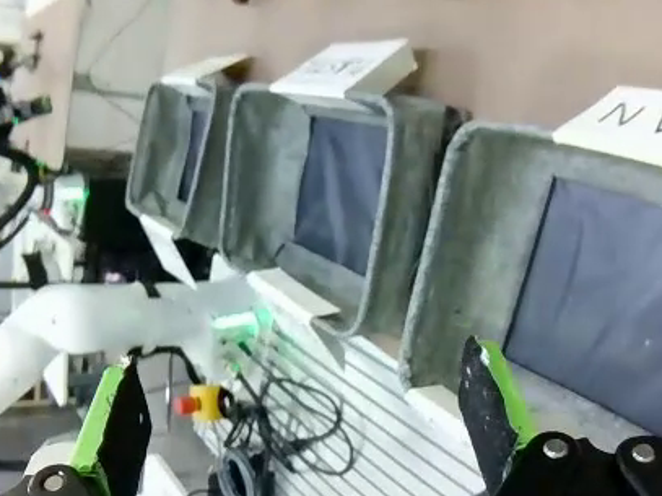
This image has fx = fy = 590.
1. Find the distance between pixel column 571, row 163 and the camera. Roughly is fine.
Around 44 cm.
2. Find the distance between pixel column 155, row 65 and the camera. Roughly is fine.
Around 254 cm.
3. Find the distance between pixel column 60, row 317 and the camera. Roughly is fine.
Around 83 cm.
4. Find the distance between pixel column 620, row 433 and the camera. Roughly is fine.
Around 40 cm.
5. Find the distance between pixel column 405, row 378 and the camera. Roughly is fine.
Around 47 cm.
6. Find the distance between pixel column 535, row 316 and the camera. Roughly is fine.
Around 48 cm.
